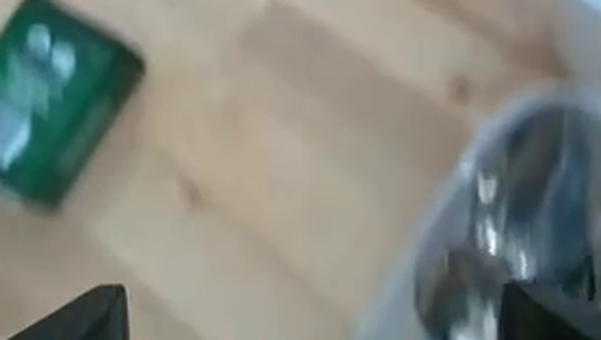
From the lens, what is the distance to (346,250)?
0.285 meters

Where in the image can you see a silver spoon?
(506,269)

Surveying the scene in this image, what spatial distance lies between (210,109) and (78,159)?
0.062 m

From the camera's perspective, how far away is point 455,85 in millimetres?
290

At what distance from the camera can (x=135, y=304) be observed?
298mm

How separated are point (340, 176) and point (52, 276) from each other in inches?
5.35

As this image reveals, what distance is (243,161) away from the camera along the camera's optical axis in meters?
0.302

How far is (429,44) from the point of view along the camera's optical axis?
296 millimetres

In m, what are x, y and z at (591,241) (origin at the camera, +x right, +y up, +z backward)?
(0.083, -0.021, -0.205)

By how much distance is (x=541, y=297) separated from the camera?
0.106 m

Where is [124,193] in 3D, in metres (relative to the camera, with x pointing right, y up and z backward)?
(-0.079, -0.011, -0.310)

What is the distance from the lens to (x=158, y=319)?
0.968 ft

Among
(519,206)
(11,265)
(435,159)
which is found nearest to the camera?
(519,206)

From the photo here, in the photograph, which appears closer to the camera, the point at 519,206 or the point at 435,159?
the point at 519,206

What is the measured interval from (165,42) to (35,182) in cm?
8.6

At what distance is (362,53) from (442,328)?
0.133 metres

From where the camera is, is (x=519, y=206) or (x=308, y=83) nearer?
(x=519, y=206)

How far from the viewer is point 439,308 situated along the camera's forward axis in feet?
0.683
